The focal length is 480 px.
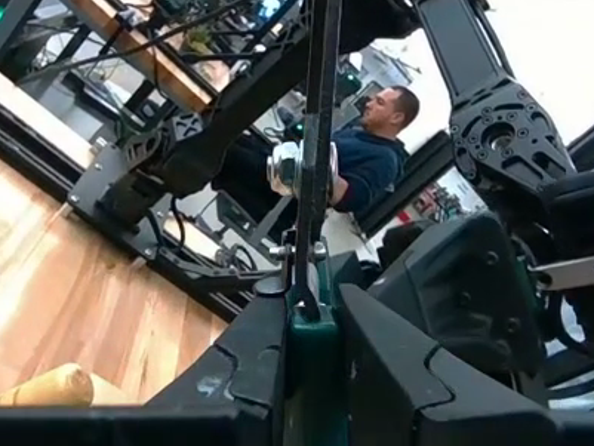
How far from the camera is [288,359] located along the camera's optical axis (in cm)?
8.7

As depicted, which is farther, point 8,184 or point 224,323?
point 224,323

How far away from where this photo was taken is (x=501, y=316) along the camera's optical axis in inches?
7.26

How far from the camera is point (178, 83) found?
5.187 ft

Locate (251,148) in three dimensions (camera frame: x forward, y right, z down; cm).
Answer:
(199.5, -19.6, -30.8)

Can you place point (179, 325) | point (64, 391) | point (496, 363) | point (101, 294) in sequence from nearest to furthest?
point (64, 391) < point (496, 363) < point (101, 294) < point (179, 325)

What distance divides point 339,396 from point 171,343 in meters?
0.489

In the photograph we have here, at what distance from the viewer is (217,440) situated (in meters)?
0.034

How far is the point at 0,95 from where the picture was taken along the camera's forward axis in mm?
599

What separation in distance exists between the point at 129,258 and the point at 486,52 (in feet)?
1.480

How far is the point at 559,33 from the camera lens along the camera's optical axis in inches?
142.80

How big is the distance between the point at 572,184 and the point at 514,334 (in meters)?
0.061

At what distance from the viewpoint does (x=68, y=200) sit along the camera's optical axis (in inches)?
21.39

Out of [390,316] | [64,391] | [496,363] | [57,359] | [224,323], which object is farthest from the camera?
[224,323]

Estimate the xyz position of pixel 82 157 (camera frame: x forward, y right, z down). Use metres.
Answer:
(0.658, -0.305, -0.093)

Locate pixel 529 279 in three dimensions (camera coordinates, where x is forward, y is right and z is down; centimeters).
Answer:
(19.0, 8.9, 2.2)

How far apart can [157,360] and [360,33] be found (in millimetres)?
393

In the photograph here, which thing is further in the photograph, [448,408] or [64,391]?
[64,391]

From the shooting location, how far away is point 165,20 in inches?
62.26

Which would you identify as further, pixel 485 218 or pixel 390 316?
pixel 485 218

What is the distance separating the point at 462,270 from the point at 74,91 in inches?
109.37

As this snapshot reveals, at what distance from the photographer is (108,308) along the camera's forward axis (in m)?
0.494
